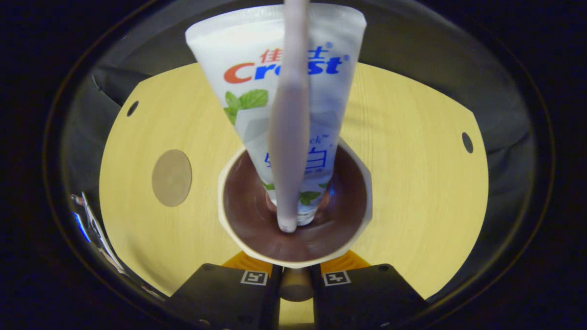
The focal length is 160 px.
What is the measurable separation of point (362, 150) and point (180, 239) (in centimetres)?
29.0

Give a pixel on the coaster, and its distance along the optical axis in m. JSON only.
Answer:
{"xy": [171, 177], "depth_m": 0.182}

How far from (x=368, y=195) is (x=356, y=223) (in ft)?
0.060

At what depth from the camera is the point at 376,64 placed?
23.8 cm

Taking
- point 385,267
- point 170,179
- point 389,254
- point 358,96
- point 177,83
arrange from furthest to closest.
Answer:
1. point 177,83
2. point 358,96
3. point 170,179
4. point 389,254
5. point 385,267

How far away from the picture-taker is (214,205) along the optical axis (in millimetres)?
173

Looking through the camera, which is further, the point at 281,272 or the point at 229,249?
the point at 229,249

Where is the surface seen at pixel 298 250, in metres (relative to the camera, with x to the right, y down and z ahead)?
(0.003, 0.057, 0.081)

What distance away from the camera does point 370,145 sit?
19.2 centimetres

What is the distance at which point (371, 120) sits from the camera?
20.2 cm

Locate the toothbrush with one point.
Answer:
[290,126]

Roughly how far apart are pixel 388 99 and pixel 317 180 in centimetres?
24.4

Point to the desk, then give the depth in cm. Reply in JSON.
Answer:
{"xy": [413, 190], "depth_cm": 17.1}

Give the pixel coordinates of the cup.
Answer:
(335, 229)

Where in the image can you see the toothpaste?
(272, 86)

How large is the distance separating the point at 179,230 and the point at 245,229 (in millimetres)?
171

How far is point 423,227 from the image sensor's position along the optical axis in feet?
0.504

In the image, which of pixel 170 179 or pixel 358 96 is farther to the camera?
pixel 358 96

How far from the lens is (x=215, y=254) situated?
0.154m

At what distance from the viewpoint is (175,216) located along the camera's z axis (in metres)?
0.167

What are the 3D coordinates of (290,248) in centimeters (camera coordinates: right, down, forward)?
(-0.2, 5.6, 8.3)

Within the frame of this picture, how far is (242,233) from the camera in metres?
0.074
